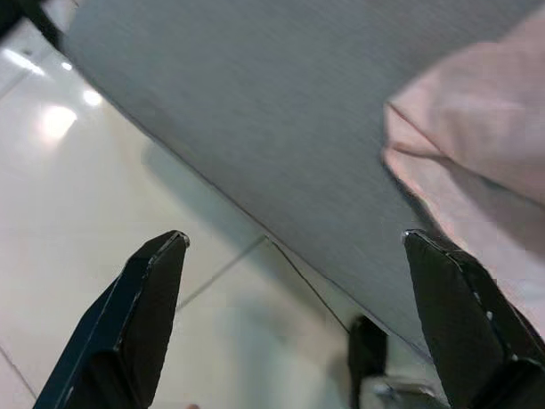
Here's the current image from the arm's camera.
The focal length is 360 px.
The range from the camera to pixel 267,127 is 28.9 cm.
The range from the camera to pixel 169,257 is 9.7 cm.
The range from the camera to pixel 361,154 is 26.8 cm.
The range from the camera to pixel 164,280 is 9.2 cm.
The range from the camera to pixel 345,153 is 27.2 cm.
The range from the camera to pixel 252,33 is 29.2 cm.
